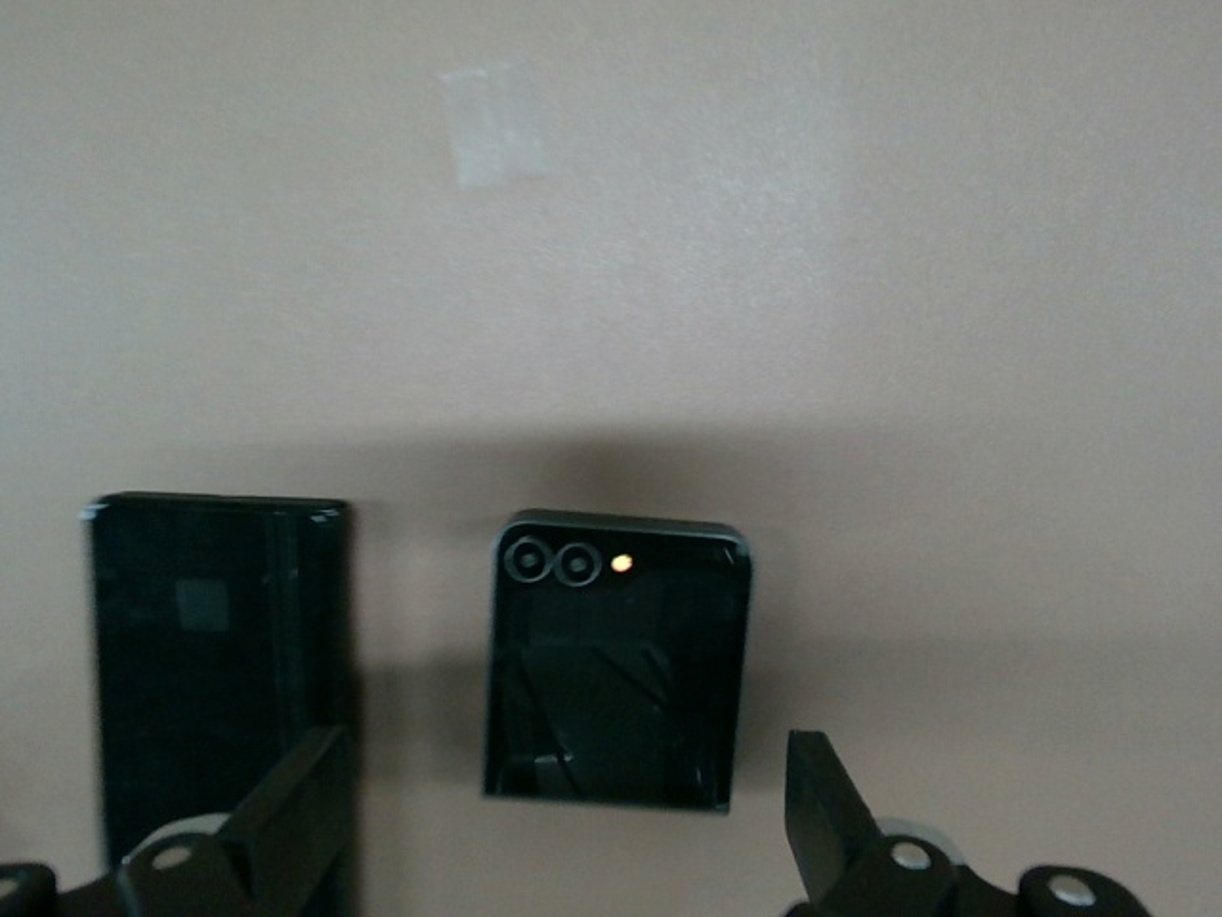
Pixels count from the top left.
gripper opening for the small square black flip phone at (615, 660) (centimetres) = 6.9
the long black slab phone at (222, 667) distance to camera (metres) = 0.210
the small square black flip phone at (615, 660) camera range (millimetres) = 202
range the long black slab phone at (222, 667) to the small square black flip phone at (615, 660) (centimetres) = 11.3
